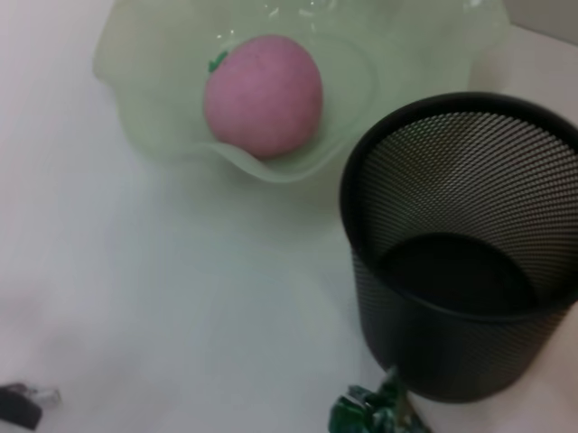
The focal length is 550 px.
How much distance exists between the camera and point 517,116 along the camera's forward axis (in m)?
0.18

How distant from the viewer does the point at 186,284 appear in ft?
0.93

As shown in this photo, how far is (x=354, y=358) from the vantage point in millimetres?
249

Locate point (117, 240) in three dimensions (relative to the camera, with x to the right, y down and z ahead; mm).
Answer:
(-98, 13, 305)

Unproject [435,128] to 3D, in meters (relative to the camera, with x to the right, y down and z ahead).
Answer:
(0.050, -0.032, 0.197)

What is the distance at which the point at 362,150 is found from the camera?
0.595 feet

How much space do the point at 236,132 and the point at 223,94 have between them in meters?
0.02

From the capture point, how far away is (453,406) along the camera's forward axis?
232mm

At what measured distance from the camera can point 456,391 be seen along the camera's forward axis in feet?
0.72

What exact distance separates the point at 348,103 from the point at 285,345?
15.2 centimetres

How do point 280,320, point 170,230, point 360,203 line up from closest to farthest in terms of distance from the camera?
point 360,203
point 280,320
point 170,230

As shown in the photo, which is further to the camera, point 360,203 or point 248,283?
point 248,283

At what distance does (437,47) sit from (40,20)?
0.996ft

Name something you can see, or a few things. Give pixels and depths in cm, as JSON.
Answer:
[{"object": "pen holder", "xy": [461, 244], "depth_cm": 26.2}]

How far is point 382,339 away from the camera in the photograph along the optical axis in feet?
0.70

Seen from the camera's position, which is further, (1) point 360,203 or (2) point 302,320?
(2) point 302,320

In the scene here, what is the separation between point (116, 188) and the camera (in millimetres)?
325

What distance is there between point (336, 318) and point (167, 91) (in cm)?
16.5
